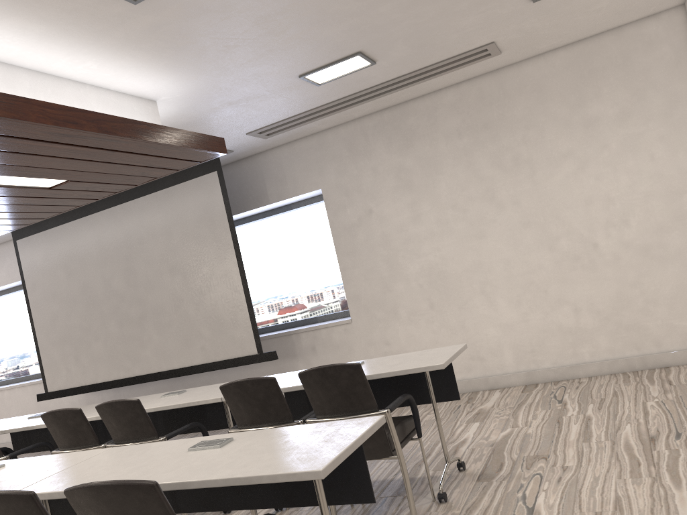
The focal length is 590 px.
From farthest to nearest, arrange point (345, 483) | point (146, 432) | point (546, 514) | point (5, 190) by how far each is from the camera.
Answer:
point (5, 190)
point (146, 432)
point (546, 514)
point (345, 483)

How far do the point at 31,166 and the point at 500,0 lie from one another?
321 cm

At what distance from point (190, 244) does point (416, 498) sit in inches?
150

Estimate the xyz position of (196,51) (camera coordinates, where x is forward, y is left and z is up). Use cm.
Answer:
(369, 91, 128)

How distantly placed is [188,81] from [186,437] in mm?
4228

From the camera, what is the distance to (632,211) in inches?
202

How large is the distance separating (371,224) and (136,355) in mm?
3050

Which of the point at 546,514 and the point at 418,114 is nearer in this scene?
the point at 546,514

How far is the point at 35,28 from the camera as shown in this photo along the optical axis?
299cm

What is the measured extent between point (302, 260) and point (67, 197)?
9.49 ft

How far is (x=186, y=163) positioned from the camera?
14.7 ft

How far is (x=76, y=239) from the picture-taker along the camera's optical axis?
6.98 m

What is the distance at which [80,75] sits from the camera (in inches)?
143

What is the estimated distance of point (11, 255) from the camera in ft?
27.5

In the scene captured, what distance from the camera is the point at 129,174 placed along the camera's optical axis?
4.40 m

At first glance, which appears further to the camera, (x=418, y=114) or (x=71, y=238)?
(x=71, y=238)

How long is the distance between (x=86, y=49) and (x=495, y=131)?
3628mm

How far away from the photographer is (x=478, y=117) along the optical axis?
563 centimetres

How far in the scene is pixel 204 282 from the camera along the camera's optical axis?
627 cm

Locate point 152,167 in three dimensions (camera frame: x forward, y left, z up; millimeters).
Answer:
(4385, 1407, 662)

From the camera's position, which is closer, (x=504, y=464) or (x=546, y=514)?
(x=546, y=514)

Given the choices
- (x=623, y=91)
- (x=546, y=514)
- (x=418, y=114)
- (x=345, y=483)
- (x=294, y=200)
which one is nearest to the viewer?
(x=345, y=483)

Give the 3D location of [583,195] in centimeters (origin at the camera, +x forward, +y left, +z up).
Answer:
(529, -213, 55)
